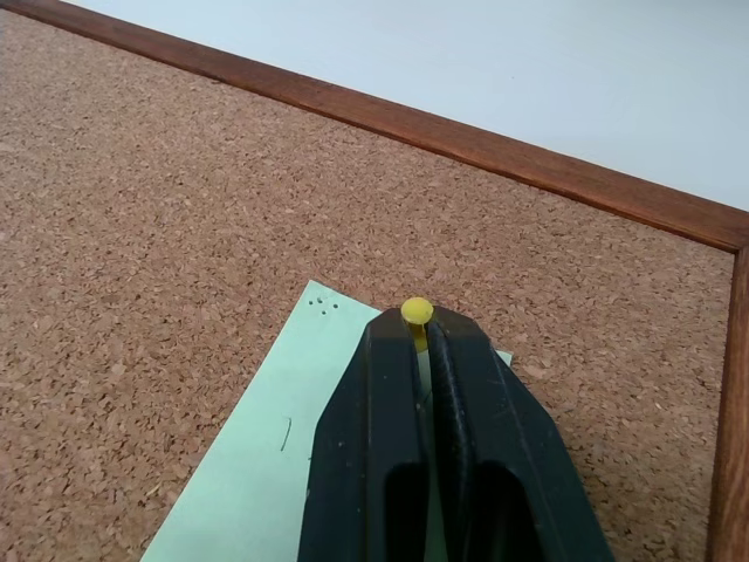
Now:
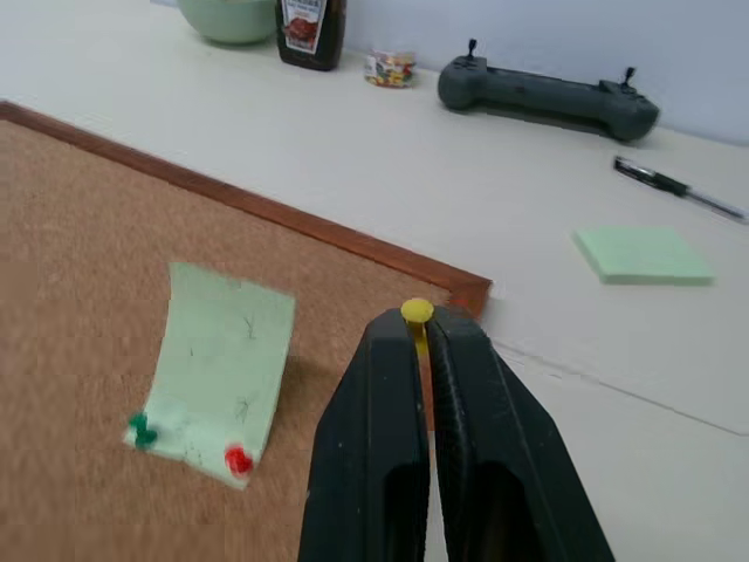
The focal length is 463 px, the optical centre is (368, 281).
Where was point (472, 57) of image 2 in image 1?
out of view
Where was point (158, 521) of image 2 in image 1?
out of view
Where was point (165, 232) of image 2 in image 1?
[192, 153]
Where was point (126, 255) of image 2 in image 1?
[126, 194]
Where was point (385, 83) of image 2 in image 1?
out of view
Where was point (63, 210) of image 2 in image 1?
[34, 123]
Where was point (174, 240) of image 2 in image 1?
[208, 166]
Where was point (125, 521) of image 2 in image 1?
out of view
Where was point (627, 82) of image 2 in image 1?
out of view
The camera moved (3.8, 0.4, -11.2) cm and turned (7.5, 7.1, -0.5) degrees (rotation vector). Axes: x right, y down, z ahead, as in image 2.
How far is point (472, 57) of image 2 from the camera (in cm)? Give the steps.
In image 1: out of view, so can't triangulate
Depth ≈ 47.6 cm
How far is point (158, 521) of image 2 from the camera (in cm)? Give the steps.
In image 1: out of view, so can't triangulate
Depth ≈ 15.1 cm
